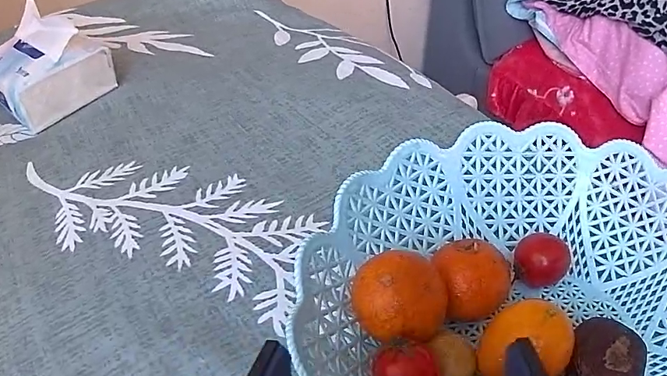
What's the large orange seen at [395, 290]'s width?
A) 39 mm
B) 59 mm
A
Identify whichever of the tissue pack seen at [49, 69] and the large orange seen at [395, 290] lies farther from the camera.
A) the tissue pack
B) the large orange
A
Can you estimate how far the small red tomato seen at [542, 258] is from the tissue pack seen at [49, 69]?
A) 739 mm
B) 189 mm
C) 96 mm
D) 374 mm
D
